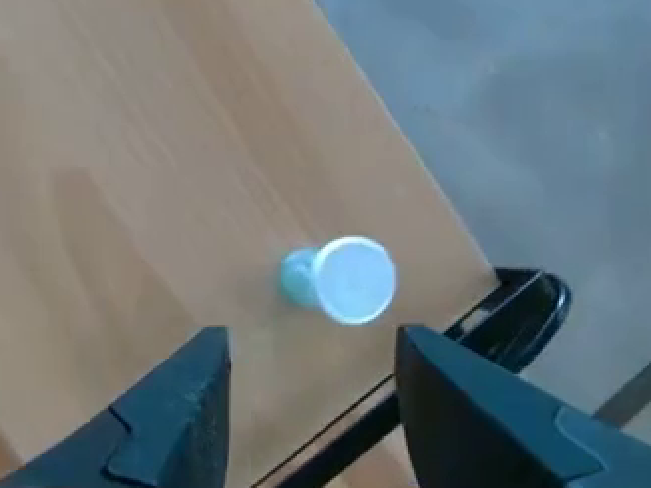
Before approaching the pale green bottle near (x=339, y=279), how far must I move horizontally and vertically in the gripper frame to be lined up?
right by 0.5 in, down by 1.0 in

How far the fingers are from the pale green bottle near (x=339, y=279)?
3.5 in

